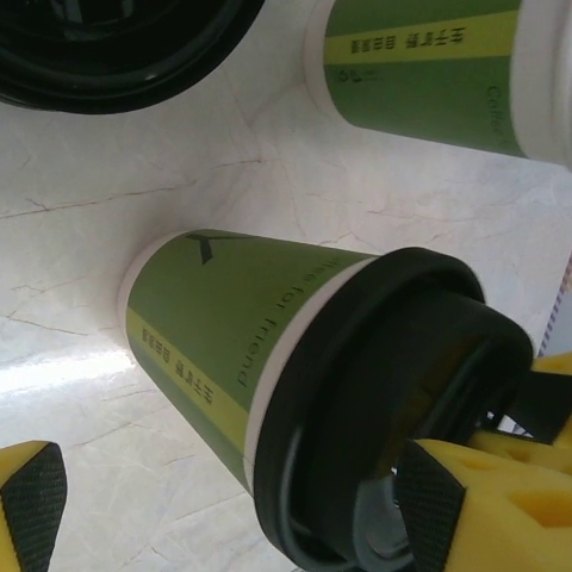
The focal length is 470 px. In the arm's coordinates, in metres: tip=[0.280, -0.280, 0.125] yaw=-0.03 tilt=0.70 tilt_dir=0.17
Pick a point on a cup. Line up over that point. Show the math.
Cup: pixel (210, 322)
Spot straight below the gripper: (44, 314)
Error right in the image ≈ 0.023 m
Error up in the image ≈ 0.013 m
Image right, in the arm's axes = (cos(yaw), sin(yaw)) = (cos(-0.03), sin(-0.03)) = (1.000, -0.030)
Image up, in the arm's axes = (-sin(yaw), cos(yaw)) = (0.030, 1.000)
Move = error right × image right + error up × image up = 0.023 × (1.000, -0.030) + 0.013 × (0.030, 1.000) = (0.023, 0.012) m
Target = tip + move = (0.280, -0.280) + (0.023, 0.012) = (0.303, -0.268) m
Distance to move = √(0.023² + 0.012²) = 0.026 m
Lined up already (within 0.02 m)? 0.026 ≥ 0.02, so no
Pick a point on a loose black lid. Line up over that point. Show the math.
Loose black lid: pixel (67, 48)
Spot straight below the gripper: (44, 314)
Error right in the image ≈ -0.001 m
Error up in the image ≈ 0.081 m
Image right, in the arm's axes = (cos(yaw), sin(yaw)) = (cos(-0.03), sin(-0.03)) = (1.000, -0.030)
Image up, in the arm's axes = (-sin(yaw), cos(yaw)) = (0.030, 1.000)
Move = error right × image right + error up × image up = -0.001 × (1.000, -0.030) + 0.081 × (0.030, 1.000) = (0.001, 0.081) m
Target = tip + move = (0.280, -0.280) + (0.001, 0.081) = (0.281, -0.199) m
Distance to move = √(0.001² + 0.081²) = 0.081 m
Lined up already (within 0.02 m)? 0.081 ≥ 0.02, so no
